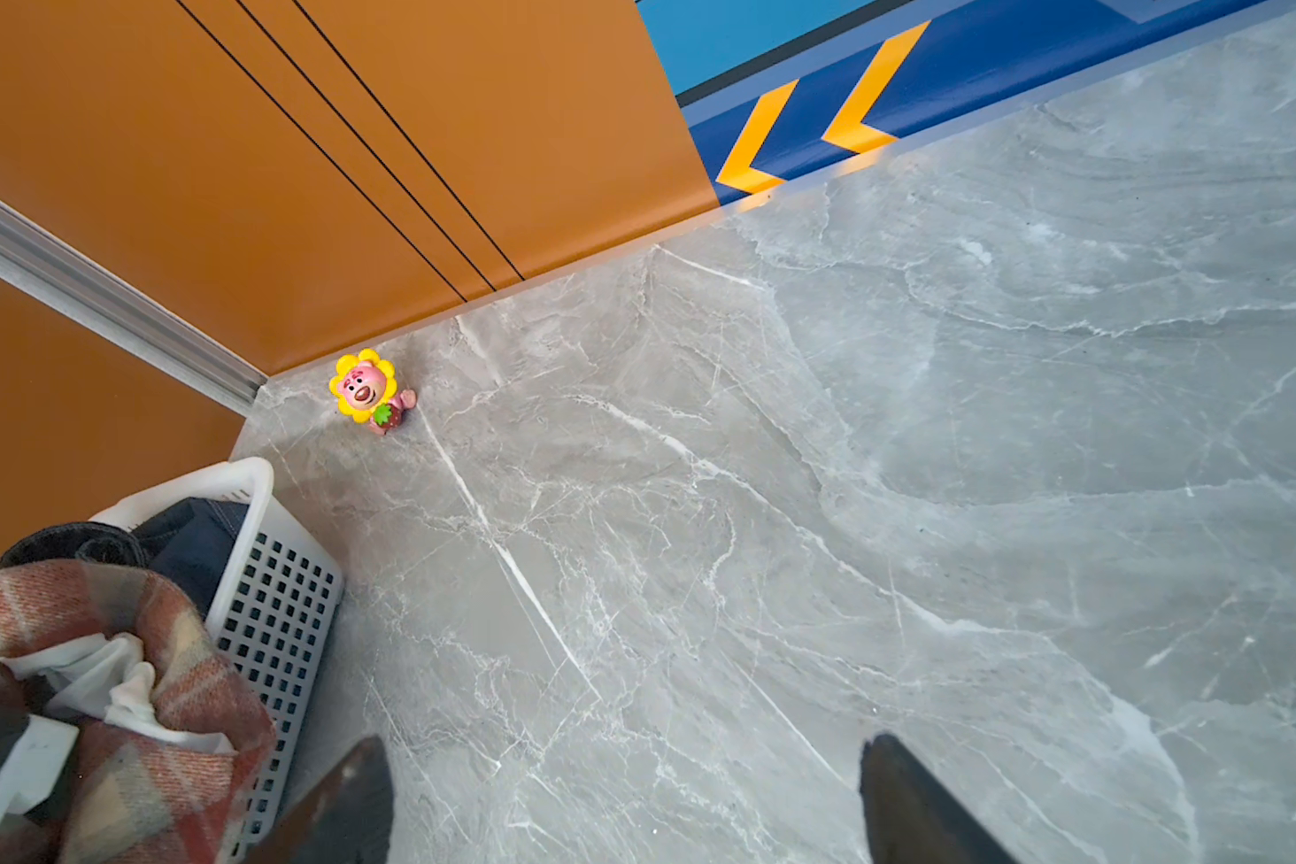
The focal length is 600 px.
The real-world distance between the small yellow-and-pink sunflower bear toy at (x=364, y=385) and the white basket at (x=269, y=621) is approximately 18.9 cm.
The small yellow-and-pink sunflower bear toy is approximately 7.0 cm in width.
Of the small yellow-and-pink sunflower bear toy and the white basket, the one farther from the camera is the small yellow-and-pink sunflower bear toy.
